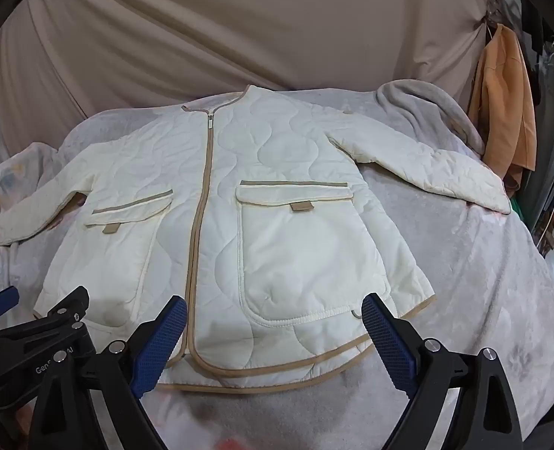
Of point x=200, y=281 and point x=86, y=193, the more distant from the viewpoint is point x=86, y=193.
Relative to the camera, point x=161, y=289 sits at a depth of 21.8 centimetres.
Relative to the camera, point x=146, y=160 is deeper than point x=273, y=231 by 12.7 centimetres.
The z-distance from the camera to point x=251, y=219 is 28.1 centimetres.
Seen from the camera, point x=373, y=197 lies at a depth of 31.5 centimetres.
